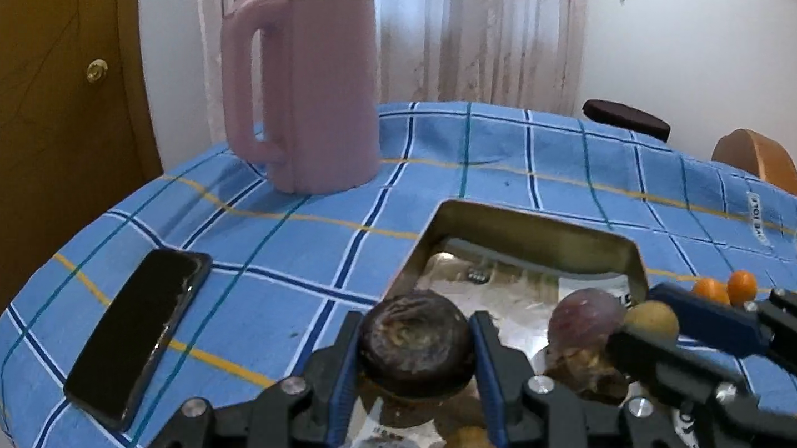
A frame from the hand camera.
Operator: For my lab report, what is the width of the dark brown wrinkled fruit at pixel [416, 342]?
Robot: 35 millimetres
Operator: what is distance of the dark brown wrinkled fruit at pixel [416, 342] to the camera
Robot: 100 millimetres
